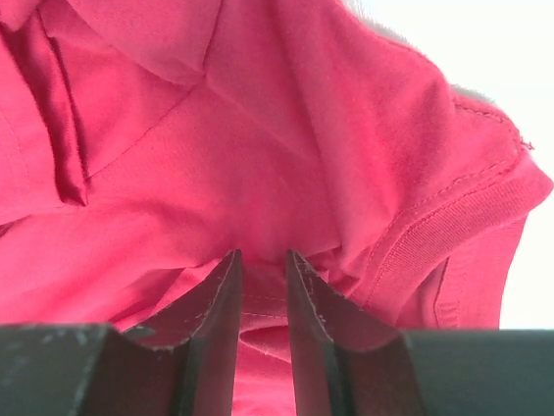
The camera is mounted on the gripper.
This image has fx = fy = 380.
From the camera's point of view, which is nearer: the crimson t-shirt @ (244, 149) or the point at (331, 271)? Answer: The crimson t-shirt @ (244, 149).
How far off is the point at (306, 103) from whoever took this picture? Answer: 113 mm.
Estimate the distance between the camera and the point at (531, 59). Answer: 115 mm.
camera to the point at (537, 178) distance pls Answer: 122 mm.
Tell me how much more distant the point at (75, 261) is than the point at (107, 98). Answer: 39 mm.
